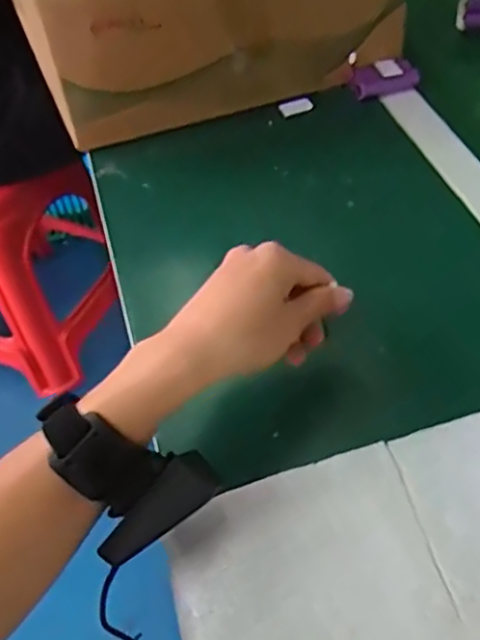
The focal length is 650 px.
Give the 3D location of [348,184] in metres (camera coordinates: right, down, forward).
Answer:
(0.098, -0.122, 0.576)

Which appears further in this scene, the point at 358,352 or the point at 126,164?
the point at 126,164

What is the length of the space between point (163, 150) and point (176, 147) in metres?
0.013

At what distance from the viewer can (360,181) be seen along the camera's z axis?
57.5 cm

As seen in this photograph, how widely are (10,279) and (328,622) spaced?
0.995m

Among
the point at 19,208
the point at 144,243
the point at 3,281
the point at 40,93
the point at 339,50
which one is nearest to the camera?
the point at 144,243

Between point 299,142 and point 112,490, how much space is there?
0.386m

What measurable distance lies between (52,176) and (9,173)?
0.068m

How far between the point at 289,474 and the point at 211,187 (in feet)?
0.943

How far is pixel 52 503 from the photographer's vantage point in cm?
34.0

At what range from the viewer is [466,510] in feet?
1.187

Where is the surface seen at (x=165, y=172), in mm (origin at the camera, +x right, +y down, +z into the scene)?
(-68, -136, 599)

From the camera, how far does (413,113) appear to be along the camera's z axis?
0.628m

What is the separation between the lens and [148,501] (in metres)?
0.359

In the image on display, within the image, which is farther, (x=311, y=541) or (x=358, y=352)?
(x=358, y=352)

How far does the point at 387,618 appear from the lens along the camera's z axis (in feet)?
1.091

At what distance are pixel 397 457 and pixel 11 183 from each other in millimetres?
891

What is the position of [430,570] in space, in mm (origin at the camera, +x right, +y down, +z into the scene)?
(102, 134, 345)

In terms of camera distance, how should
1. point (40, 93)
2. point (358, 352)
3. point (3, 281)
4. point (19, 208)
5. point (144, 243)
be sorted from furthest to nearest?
point (3, 281)
point (19, 208)
point (40, 93)
point (144, 243)
point (358, 352)

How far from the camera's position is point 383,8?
607 millimetres

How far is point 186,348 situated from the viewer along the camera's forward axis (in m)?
0.344

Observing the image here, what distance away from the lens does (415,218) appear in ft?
1.762
